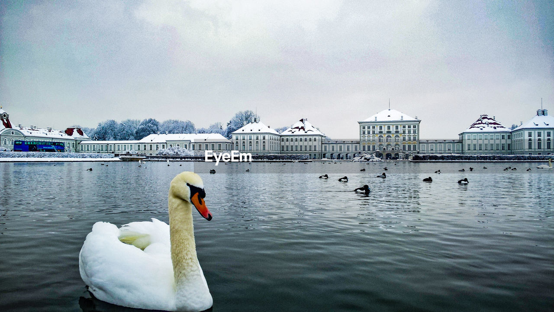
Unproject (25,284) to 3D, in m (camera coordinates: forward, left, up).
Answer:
(4.86, 3.40, -1.73)

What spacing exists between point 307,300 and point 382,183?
20.2 m

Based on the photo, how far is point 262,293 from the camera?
4535 mm

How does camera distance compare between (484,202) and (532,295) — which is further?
(484,202)

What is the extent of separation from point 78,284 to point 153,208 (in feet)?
23.5

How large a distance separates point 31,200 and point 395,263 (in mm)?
13587

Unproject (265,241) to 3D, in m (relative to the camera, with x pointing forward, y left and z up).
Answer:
(7.34, 0.23, -1.74)

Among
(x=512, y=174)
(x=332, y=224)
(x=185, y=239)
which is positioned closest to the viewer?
(x=185, y=239)

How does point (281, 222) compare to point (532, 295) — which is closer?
point (532, 295)

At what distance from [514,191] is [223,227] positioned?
1587 centimetres

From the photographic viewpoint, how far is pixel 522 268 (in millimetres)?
5527

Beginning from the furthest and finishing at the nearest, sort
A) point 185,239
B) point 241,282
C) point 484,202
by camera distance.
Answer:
point 484,202 → point 241,282 → point 185,239

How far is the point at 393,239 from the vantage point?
24.5 feet

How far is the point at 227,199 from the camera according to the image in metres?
14.6

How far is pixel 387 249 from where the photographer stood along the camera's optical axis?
6.66 meters

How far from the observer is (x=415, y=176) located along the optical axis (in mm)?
30109

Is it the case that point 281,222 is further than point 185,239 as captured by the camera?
Yes

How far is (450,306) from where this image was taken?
4137 millimetres

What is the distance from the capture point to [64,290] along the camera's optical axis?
465 cm

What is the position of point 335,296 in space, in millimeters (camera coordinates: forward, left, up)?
(4449, -725, -1737)

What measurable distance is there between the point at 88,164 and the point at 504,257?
6760 centimetres

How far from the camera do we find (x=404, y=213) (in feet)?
36.3

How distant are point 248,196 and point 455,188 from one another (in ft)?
38.5
